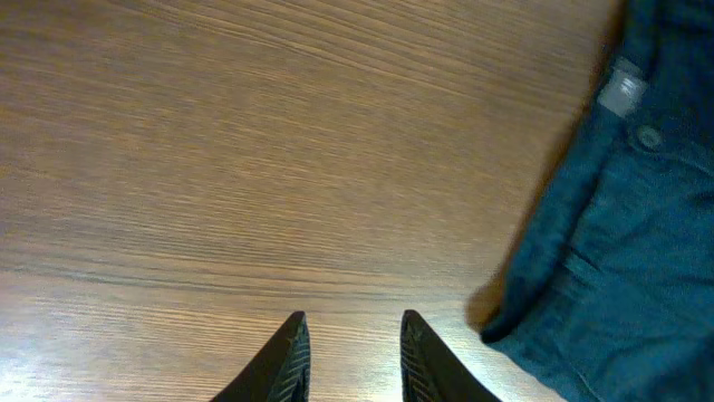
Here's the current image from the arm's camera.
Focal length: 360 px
### From the viewpoint of this shot, is the spot at (49, 346) under 340 millimetres away? True or false?
True

### So is the spot at (21, 203) further from the camera than 100 millimetres, would you say? True or false?
True

### Tell me how far into the scene the spot at (334, 360) sits, measured from the camera. Reply in plain English.
About 255 millimetres from the camera.

### From where this photo was taken, how far away is the spot at (426, 297)? Reply in plain English.
Roughly 267 millimetres.

### Checking: how far is the spot at (426, 297) from the spot at (425, 76)? Reply in plain English.
My estimate is 160 millimetres.

### The spot at (425, 76): more than 410 millimetres from the lens or not? True or false?
False

